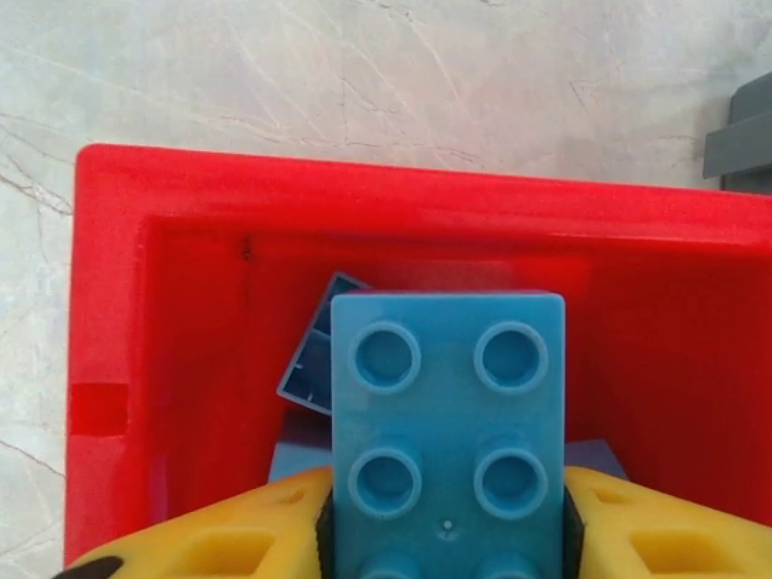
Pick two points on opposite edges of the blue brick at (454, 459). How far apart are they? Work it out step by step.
Physical size ~ 3.1 cm
Edge pixels: (335, 459), (563, 459)
Size in pixels = 563 - 335 = 228 px
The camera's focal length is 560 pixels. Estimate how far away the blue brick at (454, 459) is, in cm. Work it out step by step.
Depth = focal length * physical size / size in pixels = 560 * 3.1 / 228 = 7.6 cm
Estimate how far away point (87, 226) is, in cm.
7.2
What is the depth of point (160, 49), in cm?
14.4
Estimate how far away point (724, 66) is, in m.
0.177
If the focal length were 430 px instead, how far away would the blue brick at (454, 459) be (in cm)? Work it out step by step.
Depth = focal length * physical size / size in pixels = 430 * 3.1 / 228 = 5.8 cm
